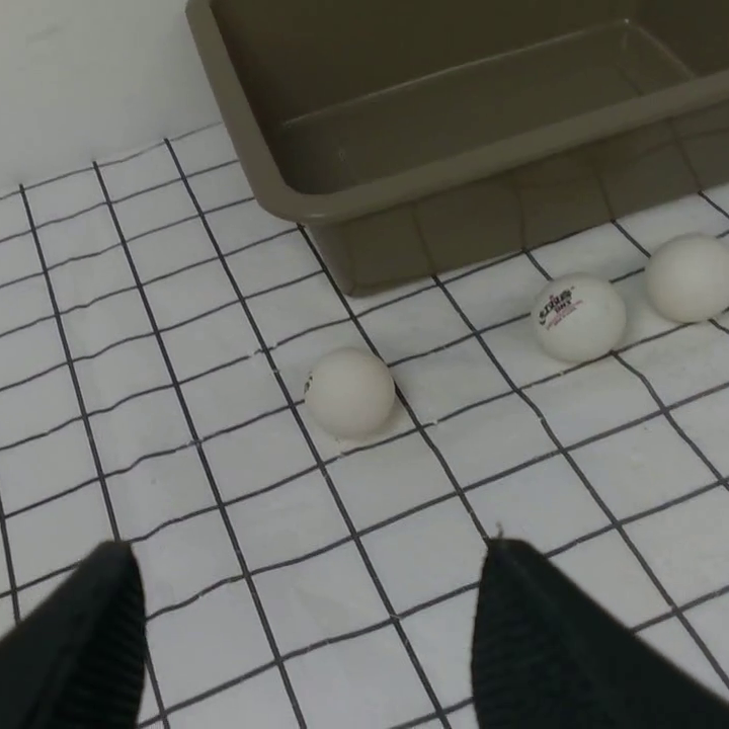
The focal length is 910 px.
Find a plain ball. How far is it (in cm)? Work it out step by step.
Location: (349, 391)
Opposite edges: (318, 361), (382, 425)
Size in the image = sqrt((382 - 318)^2 + (425 - 361)^2) = 91 px
Actual size ≈ 3.9 cm
Depth = focal length * actual size / size in the image = 910 * 3.9 / 91 = 39.0 cm
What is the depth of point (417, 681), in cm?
33.9
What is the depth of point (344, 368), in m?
0.393
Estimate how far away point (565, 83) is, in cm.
54.7
